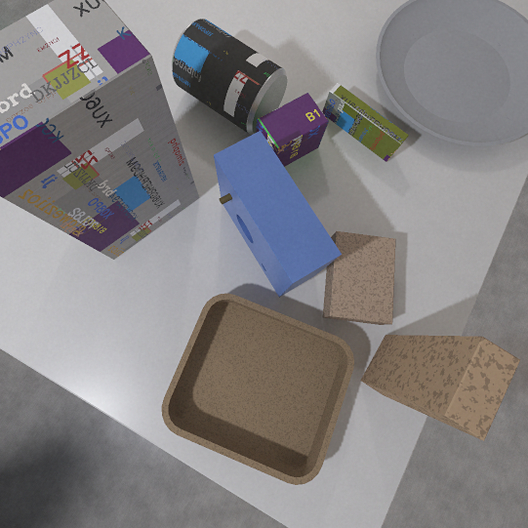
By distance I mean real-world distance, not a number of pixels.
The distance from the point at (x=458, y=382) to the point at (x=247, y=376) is 19.1 centimetres.
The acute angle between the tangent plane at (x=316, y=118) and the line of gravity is 90 degrees.
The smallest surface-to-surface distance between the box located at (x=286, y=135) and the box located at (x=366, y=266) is 10.0 centimetres.
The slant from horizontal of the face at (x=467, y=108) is 0 degrees.
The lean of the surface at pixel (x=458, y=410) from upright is 90 degrees.
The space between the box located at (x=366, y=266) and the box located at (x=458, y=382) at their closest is 1.1 centimetres.
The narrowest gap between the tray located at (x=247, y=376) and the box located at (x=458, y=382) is 2.1 centimetres.
